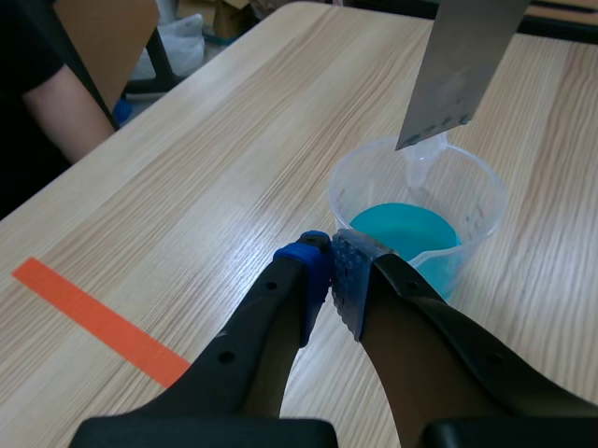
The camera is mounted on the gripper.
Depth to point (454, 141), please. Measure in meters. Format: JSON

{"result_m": 0.352}

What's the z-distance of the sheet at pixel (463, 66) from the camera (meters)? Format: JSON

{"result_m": 0.139}

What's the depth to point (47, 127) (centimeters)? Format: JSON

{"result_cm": 52.5}

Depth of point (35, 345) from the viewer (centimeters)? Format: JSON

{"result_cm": 25.5}

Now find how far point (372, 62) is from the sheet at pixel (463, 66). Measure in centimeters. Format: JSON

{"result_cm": 34.5}

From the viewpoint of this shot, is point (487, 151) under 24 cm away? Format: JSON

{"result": false}

